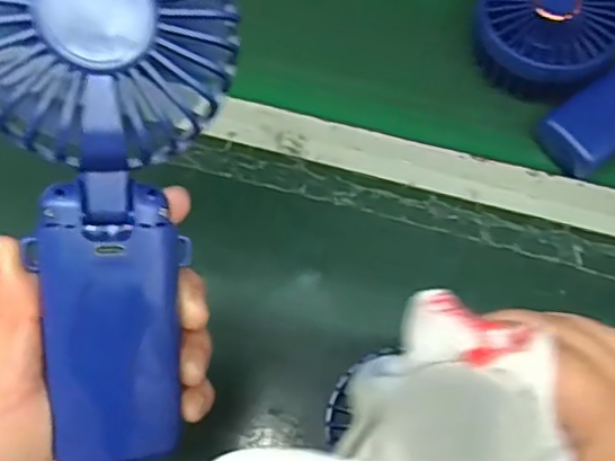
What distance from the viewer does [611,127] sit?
1.332ft

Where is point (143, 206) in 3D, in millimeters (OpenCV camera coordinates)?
(-52, -7, 216)

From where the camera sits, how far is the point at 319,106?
51.6 centimetres

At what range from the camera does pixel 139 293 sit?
0.218 meters

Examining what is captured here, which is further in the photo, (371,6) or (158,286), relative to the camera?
(371,6)

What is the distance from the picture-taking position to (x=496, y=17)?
1.360 feet

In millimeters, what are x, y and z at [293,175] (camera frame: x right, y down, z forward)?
(-8, -32, 410)

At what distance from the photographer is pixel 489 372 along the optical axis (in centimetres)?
19.3

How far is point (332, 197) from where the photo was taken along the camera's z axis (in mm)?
404

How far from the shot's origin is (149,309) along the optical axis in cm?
22.0

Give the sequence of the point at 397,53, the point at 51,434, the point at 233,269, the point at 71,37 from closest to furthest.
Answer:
the point at 71,37 < the point at 51,434 < the point at 233,269 < the point at 397,53

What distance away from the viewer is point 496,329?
19.5 centimetres

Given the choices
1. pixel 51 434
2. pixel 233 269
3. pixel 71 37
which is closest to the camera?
pixel 71 37

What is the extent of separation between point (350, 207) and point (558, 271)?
0.417 ft

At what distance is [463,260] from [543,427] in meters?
0.210

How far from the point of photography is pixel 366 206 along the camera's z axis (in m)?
0.402

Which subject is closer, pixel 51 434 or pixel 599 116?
pixel 51 434

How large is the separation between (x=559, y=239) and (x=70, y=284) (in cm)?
29.0

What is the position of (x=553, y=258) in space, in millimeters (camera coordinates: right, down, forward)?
(144, 17, 391)

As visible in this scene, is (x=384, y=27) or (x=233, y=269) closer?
(x=233, y=269)

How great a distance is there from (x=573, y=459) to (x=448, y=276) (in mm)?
210

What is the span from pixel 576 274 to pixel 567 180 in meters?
0.062

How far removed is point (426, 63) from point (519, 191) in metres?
0.129
